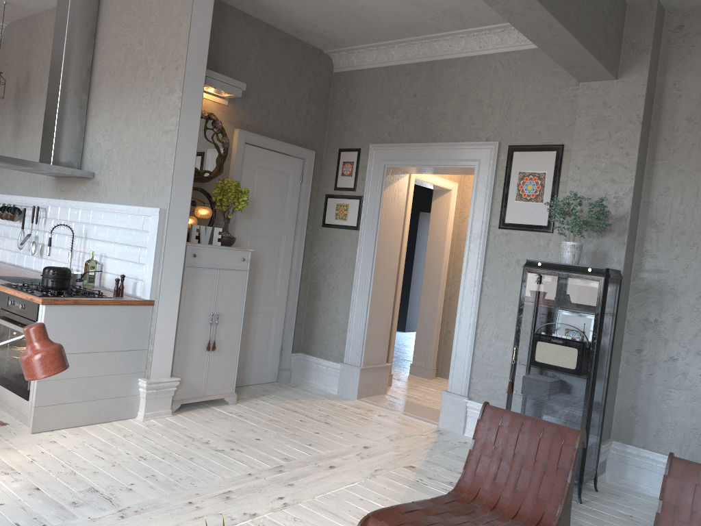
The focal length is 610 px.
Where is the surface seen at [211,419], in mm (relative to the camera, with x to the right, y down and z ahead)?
(-1240, 1172, 4542)

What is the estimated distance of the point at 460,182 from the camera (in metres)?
7.18

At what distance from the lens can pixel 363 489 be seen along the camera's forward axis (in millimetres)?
3557

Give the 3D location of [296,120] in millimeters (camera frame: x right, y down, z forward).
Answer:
(-765, -1360, 5806)

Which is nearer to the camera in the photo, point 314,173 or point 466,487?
point 466,487

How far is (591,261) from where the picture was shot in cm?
422

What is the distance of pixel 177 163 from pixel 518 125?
2.64m

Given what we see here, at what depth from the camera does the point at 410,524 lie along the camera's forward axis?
2.35 metres

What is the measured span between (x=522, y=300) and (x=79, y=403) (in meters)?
3.03

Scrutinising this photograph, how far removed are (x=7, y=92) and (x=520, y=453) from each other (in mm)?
6190

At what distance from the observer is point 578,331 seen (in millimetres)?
3825

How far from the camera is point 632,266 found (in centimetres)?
424

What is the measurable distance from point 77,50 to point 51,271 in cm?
213

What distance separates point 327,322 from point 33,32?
4.03 m

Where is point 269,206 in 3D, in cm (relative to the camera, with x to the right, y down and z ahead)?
(-100, -52, 562)

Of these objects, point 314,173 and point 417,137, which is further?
point 314,173

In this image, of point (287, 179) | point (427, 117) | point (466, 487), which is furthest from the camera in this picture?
point (287, 179)

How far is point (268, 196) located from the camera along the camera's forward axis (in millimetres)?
5597

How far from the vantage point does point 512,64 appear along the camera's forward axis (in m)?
4.91

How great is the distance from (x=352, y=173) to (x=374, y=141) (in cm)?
38

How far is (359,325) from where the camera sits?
5.69 metres

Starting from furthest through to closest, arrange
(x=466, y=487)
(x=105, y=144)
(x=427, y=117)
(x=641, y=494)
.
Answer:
(x=427, y=117)
(x=105, y=144)
(x=641, y=494)
(x=466, y=487)

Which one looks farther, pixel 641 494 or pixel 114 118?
pixel 114 118
